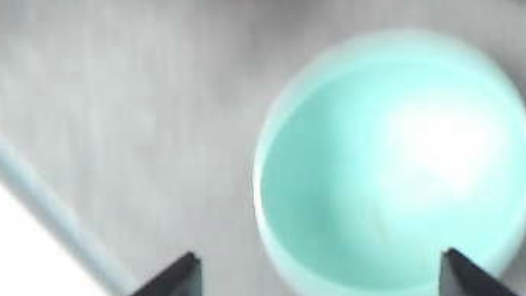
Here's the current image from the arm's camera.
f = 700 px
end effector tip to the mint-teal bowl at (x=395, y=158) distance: 23.1 cm
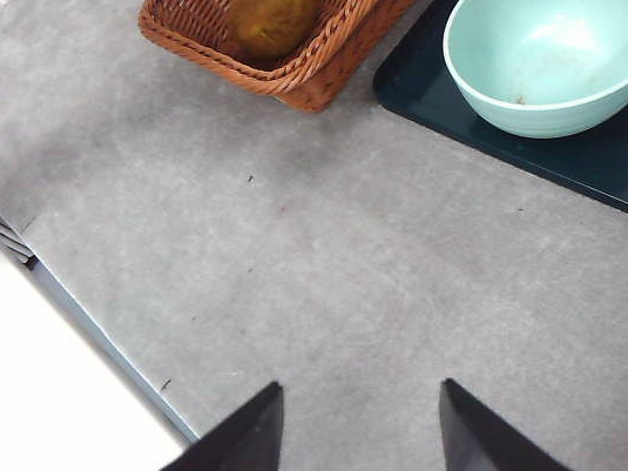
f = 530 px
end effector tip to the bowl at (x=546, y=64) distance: 30.5 cm
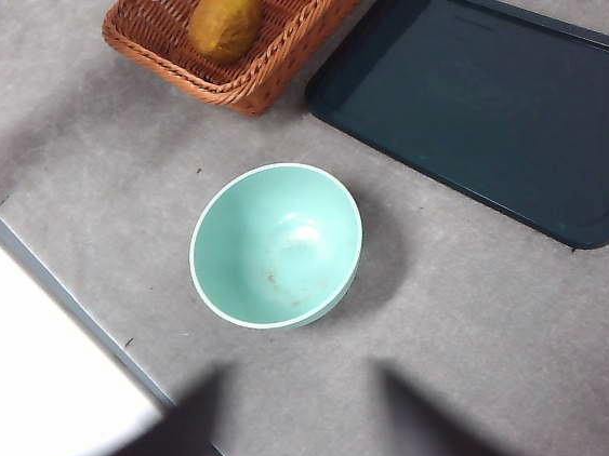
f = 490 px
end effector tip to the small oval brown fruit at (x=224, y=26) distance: 38.4 cm
